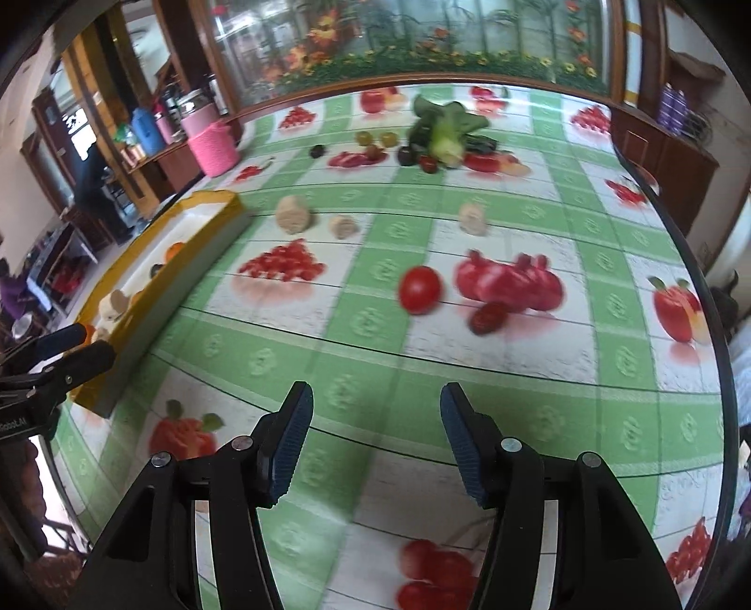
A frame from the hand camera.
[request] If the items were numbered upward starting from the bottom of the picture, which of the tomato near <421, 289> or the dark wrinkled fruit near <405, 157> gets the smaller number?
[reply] The tomato.
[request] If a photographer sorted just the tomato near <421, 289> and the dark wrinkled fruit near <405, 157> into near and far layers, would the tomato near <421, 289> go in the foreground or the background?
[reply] The foreground.
